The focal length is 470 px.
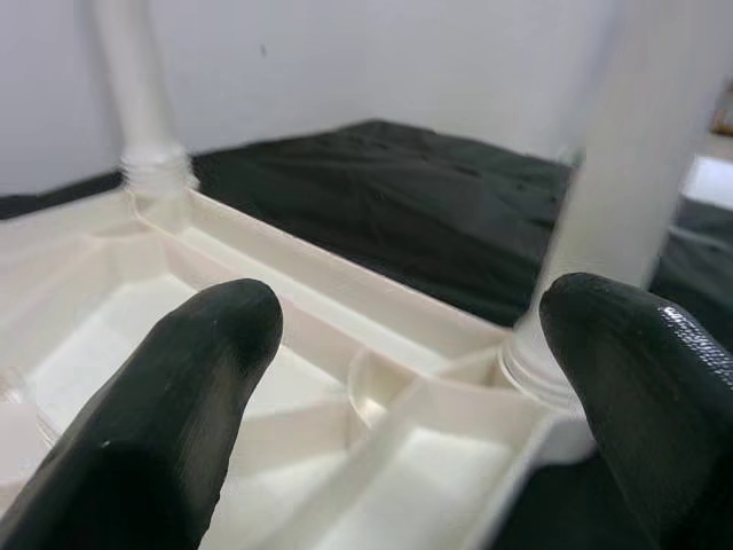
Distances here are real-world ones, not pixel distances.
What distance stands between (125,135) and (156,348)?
0.331m

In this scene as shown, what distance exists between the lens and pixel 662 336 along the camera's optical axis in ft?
0.225

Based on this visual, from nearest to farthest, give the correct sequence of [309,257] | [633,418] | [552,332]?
[633,418] < [552,332] < [309,257]

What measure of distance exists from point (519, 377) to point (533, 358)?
11 mm

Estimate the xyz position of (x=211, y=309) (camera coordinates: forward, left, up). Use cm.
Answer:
(7.9, 2.7, -0.6)

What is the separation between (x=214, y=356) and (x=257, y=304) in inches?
0.84

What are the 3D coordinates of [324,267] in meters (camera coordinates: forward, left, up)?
(0.286, 0.029, 0.004)

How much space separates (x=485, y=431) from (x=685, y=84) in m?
0.151

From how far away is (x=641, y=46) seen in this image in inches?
5.63

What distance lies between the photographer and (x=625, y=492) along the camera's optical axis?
0.073m

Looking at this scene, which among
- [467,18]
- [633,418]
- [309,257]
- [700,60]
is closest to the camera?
[633,418]

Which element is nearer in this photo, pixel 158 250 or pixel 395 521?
pixel 395 521

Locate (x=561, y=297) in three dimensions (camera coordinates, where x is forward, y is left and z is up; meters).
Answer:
(0.091, -0.037, -0.005)

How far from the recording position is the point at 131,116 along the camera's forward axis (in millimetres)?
330

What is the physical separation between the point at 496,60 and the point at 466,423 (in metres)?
0.789

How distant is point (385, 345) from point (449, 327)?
0.037 meters

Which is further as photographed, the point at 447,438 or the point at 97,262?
the point at 97,262

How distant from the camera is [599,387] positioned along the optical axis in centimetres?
8.2

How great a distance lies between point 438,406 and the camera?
21.2 cm

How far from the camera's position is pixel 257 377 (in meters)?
0.091

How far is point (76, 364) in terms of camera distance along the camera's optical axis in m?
0.258

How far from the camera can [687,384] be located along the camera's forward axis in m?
0.062

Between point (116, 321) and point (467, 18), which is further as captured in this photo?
point (467, 18)
